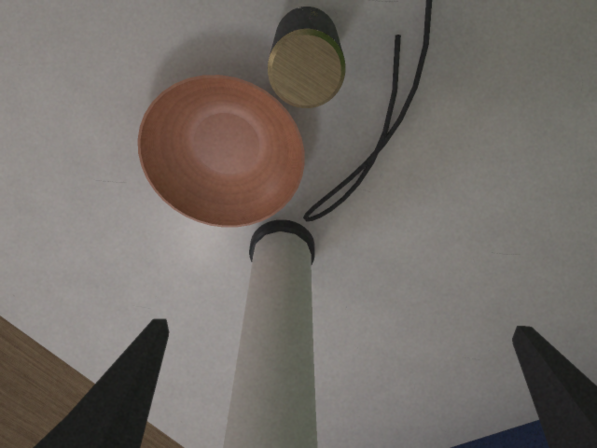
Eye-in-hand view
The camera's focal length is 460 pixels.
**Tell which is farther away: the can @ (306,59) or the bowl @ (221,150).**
the bowl

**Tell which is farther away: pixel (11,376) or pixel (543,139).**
pixel (11,376)

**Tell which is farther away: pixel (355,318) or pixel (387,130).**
pixel (355,318)

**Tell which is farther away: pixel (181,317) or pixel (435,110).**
pixel (181,317)

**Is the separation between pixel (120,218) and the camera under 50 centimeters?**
no

